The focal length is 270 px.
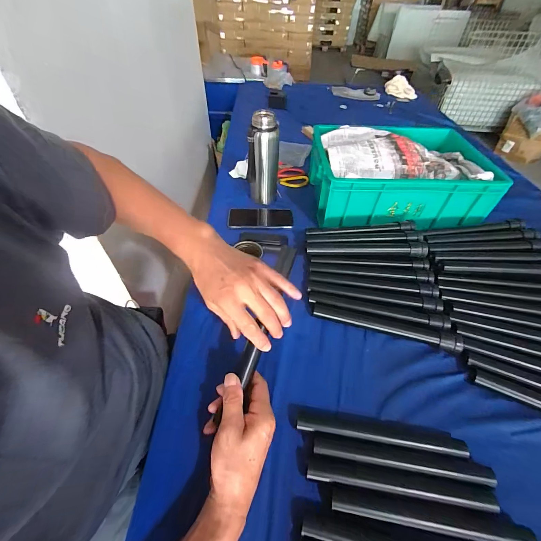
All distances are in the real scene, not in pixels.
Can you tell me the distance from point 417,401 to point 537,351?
0.750ft

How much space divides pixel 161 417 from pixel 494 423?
48.1 cm

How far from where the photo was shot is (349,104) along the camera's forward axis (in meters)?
1.31

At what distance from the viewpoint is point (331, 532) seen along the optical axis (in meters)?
0.29

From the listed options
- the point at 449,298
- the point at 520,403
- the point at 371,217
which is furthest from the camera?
the point at 371,217

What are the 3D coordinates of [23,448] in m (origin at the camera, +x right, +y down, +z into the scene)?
(-0.186, 0.133, 0.208)

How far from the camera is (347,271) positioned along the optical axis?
55.6cm

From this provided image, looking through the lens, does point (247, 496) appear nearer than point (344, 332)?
Yes

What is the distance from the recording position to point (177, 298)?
3.592ft

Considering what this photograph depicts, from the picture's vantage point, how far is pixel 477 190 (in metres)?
0.57

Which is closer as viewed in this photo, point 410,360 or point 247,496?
point 247,496

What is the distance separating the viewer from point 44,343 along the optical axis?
227mm

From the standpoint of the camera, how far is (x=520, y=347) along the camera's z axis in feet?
1.46

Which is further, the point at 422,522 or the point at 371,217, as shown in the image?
the point at 371,217

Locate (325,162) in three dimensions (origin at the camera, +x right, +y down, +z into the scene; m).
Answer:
(0.129, -0.251, 0.623)

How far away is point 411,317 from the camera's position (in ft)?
1.58

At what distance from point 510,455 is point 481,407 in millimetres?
59

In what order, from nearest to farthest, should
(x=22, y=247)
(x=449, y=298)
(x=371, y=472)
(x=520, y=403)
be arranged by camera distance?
(x=22, y=247)
(x=371, y=472)
(x=520, y=403)
(x=449, y=298)

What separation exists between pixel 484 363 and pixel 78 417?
0.55 metres

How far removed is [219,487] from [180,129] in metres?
0.97

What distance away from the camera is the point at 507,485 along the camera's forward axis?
1.108 feet

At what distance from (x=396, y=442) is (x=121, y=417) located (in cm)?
34.9

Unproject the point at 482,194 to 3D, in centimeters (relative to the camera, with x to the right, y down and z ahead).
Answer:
(46.4, -16.7, 58.3)
